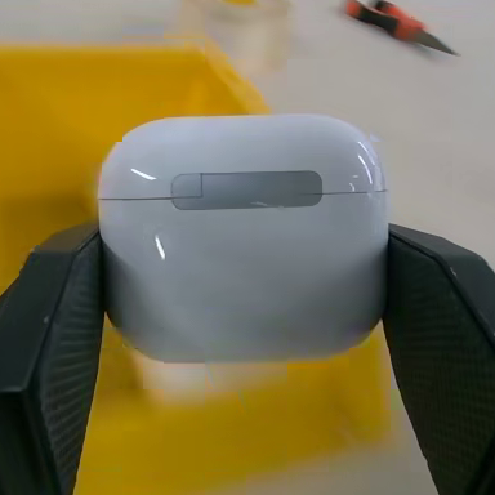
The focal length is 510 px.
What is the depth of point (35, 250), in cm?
8.1
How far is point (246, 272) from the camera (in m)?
0.085
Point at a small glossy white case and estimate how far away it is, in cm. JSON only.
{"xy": [244, 223], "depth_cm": 8.5}
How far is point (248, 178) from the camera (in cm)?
8.6
